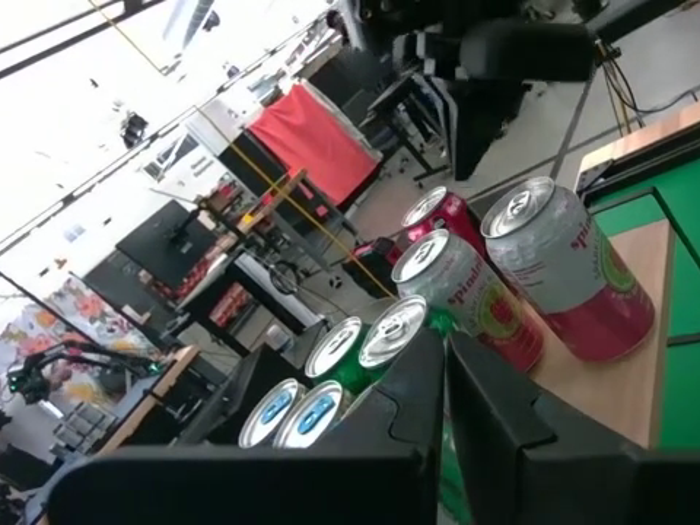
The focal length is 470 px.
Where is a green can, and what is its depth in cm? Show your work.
Location: (407, 315)
Edges: (359, 358), (433, 310)
Span in pixels = √((433 − 359)² + (358 − 310)²) = 88 px
True span ≈ 5.1 cm
Distance from the camera = focal length × true span / span in pixels = 470 × 5.1 / 88 = 27.2 cm
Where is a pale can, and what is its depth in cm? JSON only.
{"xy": [553, 254], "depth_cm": 27.4}
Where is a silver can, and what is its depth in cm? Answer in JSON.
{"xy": [271, 410], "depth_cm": 29.8}
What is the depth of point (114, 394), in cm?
289.5
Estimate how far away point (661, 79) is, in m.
2.88
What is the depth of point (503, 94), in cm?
30.3
